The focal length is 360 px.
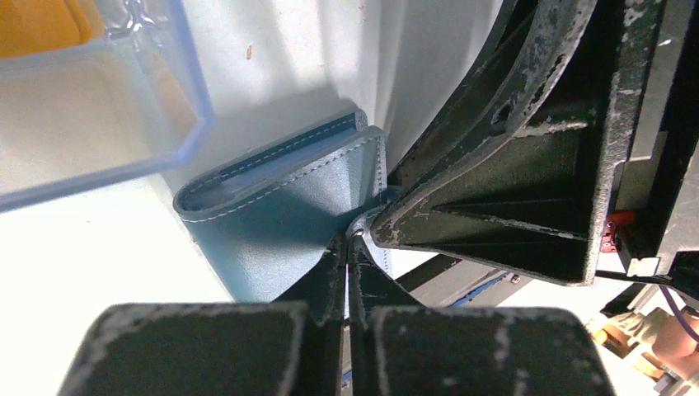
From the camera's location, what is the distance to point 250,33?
102 mm

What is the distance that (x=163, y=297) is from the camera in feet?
0.457

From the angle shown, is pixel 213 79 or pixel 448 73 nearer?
pixel 213 79

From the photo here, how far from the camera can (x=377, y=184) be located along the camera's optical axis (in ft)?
0.473

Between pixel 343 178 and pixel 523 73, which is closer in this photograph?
pixel 523 73

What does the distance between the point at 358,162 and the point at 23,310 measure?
120 millimetres

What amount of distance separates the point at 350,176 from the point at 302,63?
43 mm

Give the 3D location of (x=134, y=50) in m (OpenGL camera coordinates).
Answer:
(-0.056, 0.038, -0.090)

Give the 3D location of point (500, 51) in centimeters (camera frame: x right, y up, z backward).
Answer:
(4.9, 4.8, -11.6)

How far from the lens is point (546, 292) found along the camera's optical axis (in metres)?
0.423

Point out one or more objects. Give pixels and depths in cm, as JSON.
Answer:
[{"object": "credit cards", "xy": [37, 25], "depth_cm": 7.4}]

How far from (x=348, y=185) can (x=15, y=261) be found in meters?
0.105

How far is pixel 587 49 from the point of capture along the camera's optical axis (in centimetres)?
7.9

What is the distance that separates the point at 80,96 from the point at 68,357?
0.102 m

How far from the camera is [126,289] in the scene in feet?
0.421

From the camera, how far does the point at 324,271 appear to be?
0.335 ft

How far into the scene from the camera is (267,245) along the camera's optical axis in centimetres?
12.7

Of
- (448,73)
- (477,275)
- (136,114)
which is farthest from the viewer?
(477,275)
